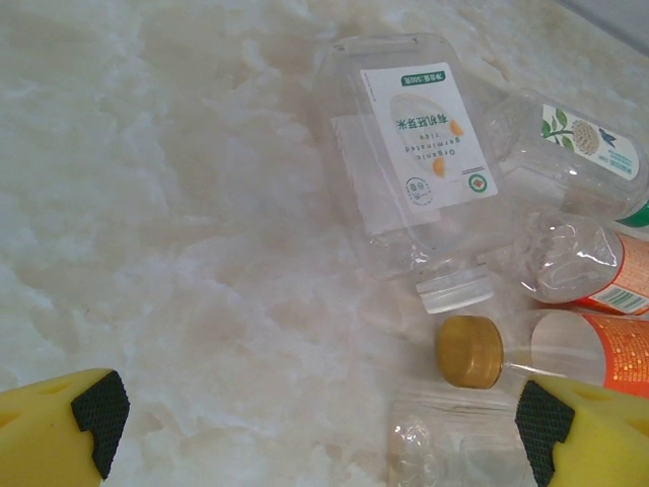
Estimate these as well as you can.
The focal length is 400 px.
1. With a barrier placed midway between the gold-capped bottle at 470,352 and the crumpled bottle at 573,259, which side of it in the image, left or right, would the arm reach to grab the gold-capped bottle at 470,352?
left
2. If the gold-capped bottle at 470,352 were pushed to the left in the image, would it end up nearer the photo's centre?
yes
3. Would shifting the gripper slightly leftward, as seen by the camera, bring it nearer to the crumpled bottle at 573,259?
no
